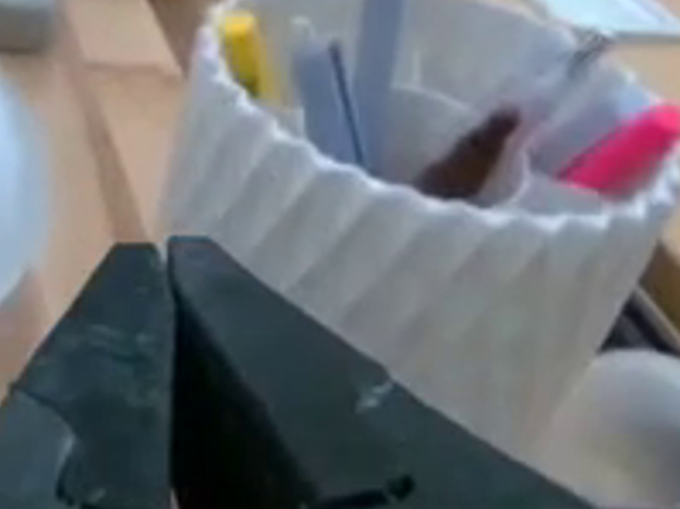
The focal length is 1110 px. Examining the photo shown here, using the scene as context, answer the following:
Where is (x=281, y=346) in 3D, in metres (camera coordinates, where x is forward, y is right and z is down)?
(0.082, -0.004, 0.006)

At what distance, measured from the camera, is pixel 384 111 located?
1.014 ft

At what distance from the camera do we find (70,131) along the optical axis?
43.9 centimetres

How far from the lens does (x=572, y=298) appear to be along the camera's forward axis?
26.3cm

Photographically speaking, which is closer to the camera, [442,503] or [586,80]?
[442,503]

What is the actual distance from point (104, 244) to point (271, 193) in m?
0.156

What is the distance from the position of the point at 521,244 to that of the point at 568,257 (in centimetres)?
1.3

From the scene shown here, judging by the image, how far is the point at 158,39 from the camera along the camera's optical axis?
1.694 ft

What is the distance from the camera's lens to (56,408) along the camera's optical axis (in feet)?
0.229

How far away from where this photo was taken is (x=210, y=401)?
82 millimetres

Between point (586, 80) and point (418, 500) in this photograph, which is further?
point (586, 80)

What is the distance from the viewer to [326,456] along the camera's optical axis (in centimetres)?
6.8

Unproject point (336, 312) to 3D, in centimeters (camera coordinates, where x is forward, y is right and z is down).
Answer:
(25.6, -0.2, 1.2)

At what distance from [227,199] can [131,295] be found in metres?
0.174

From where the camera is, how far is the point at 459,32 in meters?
0.318

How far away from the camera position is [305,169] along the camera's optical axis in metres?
0.245

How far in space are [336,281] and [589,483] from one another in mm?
134

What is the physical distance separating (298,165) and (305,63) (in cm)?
3.2

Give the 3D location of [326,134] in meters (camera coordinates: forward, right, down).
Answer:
(0.280, -0.004, -0.030)

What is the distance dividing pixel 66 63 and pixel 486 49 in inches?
8.87
